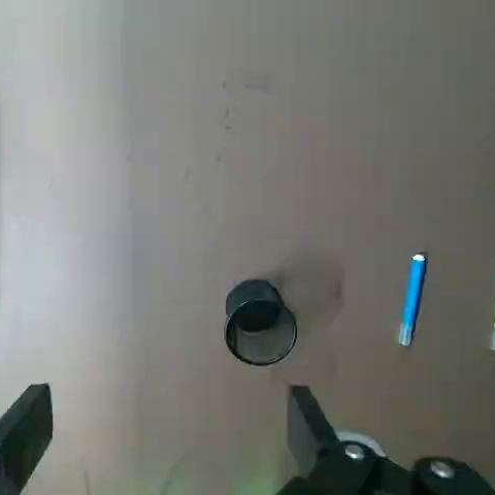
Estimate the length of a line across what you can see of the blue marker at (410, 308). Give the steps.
Actual size ≈ 13.9 cm
Edge pixels: (404, 346), (420, 254)
Size in pixels = √((420 − 404)² + (346 − 254)²) = 93 px
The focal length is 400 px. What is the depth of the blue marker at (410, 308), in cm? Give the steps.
Distance = focal length × actual size ÷ size in pixels = 400 × 13.9 ÷ 93 = 59.8 cm
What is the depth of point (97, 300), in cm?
60.6
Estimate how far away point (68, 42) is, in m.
0.535
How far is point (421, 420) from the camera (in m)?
0.610
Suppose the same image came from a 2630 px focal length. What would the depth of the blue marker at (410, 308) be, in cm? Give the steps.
Distance = focal length × actual size ÷ size in pixels = 2630 × 13.9 ÷ 93 = 393.1 cm
